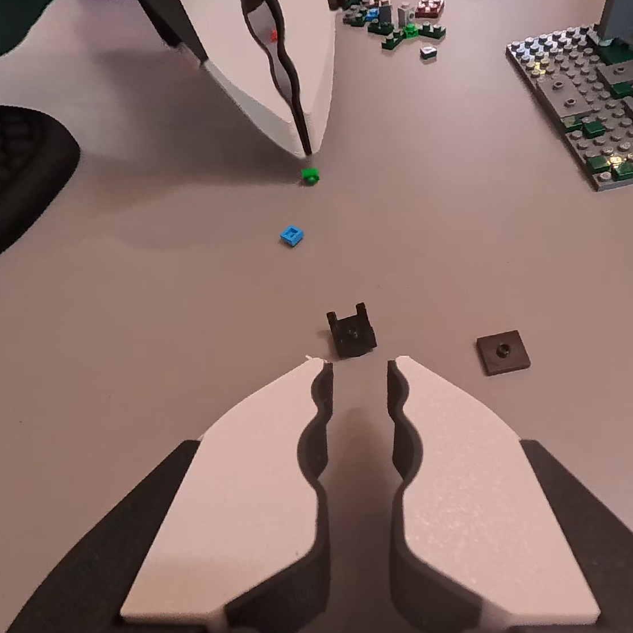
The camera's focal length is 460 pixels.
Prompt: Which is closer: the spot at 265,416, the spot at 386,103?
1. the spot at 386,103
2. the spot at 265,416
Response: 2

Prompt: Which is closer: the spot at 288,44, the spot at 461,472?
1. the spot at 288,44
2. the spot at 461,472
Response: 2

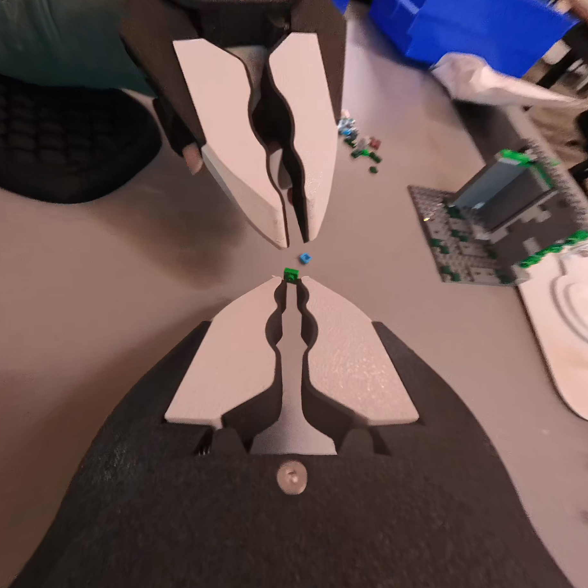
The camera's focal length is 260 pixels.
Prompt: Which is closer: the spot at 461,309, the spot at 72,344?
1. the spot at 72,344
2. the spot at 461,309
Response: 1

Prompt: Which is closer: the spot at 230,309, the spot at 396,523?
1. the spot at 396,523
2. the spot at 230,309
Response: 1

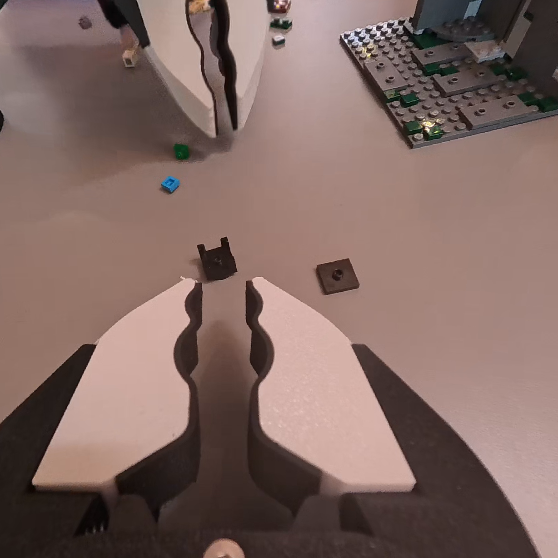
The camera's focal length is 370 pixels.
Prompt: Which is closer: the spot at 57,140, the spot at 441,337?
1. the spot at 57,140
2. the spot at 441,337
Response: 2

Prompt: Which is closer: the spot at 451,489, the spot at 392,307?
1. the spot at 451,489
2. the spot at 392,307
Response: 1

